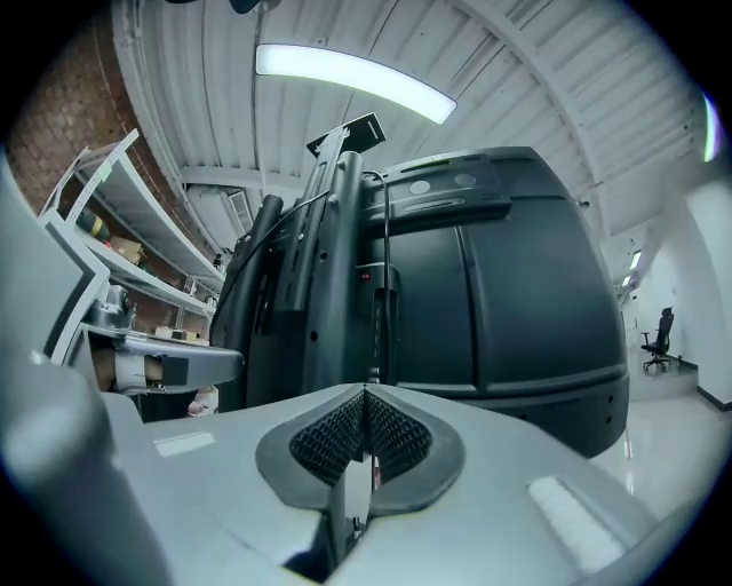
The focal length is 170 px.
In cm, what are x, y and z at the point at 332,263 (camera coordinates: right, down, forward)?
(-3.9, -3.6, 18.9)

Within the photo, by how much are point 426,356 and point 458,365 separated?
47 mm

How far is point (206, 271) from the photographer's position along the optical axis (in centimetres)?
155.9

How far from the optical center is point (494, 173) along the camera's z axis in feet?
0.609

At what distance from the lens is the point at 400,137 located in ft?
3.989

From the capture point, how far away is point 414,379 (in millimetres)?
232

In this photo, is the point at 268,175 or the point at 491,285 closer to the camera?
the point at 491,285

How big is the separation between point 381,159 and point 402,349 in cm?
185.9

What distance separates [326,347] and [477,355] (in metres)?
0.198

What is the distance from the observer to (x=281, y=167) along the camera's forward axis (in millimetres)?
1493

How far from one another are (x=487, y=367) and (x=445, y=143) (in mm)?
1886

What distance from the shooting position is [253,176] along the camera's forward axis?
4.670ft

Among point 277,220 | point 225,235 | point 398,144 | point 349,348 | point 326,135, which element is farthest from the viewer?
point 225,235

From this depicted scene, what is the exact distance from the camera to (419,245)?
0.987ft

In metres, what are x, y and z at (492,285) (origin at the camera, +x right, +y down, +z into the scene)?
(0.187, -0.015, 0.227)

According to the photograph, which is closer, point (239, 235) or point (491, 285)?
point (491, 285)

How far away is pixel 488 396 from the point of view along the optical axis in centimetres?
18.0

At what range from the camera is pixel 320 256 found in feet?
0.652

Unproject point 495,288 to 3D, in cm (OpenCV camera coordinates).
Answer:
(19.1, -1.0, 22.4)

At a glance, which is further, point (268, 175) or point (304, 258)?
point (268, 175)

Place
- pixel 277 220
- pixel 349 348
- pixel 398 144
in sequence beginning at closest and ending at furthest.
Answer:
1. pixel 349 348
2. pixel 277 220
3. pixel 398 144

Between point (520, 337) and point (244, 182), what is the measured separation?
229.9 centimetres

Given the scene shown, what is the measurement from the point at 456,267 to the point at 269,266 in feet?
1.195
